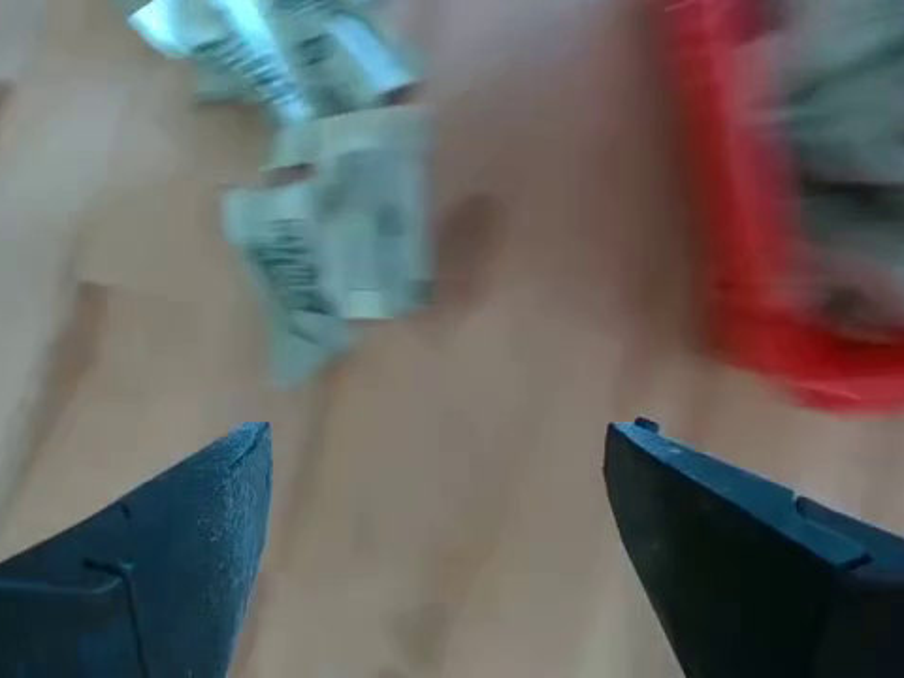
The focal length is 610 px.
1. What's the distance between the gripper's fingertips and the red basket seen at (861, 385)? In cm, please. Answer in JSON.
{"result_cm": 9.3}
